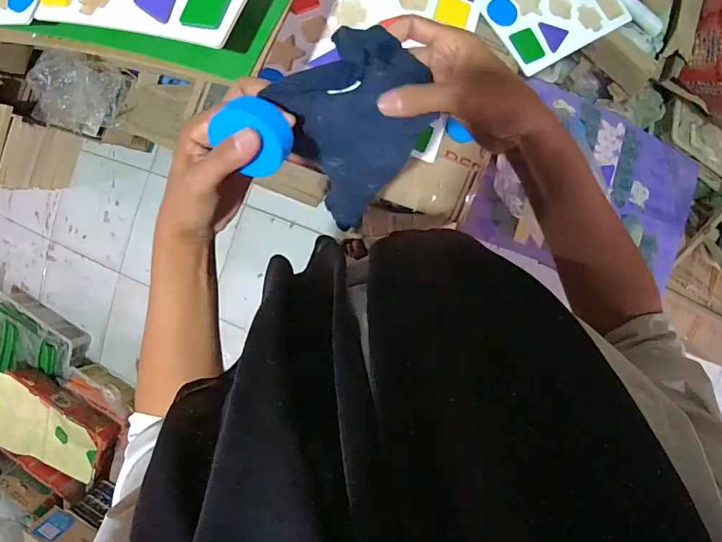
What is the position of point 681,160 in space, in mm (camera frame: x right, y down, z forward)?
(834, -296, 888)

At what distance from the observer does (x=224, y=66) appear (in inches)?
17.69

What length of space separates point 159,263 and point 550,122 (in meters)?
0.307

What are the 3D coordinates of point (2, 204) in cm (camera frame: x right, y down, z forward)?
(-167.9, -36.4, 156.7)

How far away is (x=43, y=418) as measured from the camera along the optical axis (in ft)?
4.078

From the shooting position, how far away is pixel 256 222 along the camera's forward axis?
1.470 m

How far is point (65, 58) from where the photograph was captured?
2.973 ft

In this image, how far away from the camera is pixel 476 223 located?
994 millimetres

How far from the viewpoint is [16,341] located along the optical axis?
1312 mm

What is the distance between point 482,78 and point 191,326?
28.9 cm

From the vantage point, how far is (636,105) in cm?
90.9

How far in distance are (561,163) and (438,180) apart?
1.416 feet

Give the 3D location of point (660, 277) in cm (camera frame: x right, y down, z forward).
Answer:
(81.9, -0.2, 99.3)

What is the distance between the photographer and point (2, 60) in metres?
0.917

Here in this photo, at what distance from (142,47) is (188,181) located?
0.320 metres

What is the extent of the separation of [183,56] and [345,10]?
31.1 cm

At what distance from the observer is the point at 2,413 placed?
3.876 feet
